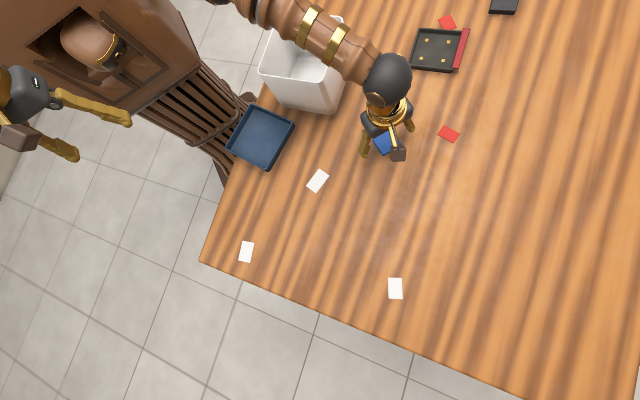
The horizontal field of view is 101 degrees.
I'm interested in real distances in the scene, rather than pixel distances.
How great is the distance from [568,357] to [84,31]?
113.3 centimetres

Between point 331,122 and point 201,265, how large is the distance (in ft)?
4.010

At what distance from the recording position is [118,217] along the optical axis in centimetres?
170.7

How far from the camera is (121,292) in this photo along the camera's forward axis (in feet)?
5.219

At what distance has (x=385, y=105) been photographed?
1.276 ft

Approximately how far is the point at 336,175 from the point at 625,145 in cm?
56.6

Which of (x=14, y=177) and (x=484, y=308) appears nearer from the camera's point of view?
(x=484, y=308)

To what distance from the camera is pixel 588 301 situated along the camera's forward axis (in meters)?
0.476

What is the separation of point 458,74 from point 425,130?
154mm

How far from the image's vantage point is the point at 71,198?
72.58 inches

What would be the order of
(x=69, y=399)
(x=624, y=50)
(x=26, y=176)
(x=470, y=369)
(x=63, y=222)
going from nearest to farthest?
(x=470, y=369) < (x=624, y=50) < (x=69, y=399) < (x=63, y=222) < (x=26, y=176)

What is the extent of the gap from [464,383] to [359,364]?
1.419 feet

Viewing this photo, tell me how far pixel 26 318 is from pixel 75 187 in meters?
0.903

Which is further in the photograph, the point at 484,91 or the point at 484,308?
the point at 484,91

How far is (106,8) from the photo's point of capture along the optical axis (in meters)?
0.532

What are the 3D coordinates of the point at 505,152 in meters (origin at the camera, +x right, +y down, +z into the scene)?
(0.393, -0.101, 0.557)

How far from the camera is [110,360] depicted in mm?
1520

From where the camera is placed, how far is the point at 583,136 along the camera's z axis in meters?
0.527

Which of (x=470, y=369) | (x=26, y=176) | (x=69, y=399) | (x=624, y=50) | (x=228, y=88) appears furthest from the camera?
(x=26, y=176)

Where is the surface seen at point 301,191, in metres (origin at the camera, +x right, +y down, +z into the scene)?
(-0.046, -0.021, 0.654)

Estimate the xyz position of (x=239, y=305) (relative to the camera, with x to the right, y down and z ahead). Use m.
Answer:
(-0.426, 0.558, 1.392)

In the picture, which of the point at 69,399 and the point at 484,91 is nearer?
the point at 484,91

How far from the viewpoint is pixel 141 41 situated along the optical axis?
2.015ft
